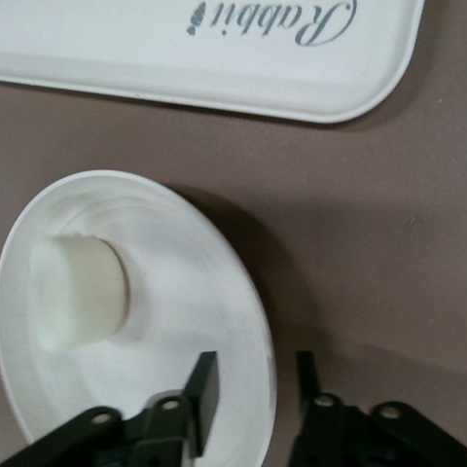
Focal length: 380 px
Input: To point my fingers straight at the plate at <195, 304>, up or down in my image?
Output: up
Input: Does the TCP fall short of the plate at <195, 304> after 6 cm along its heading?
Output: no
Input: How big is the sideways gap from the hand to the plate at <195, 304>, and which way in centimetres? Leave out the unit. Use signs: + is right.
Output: -3.4
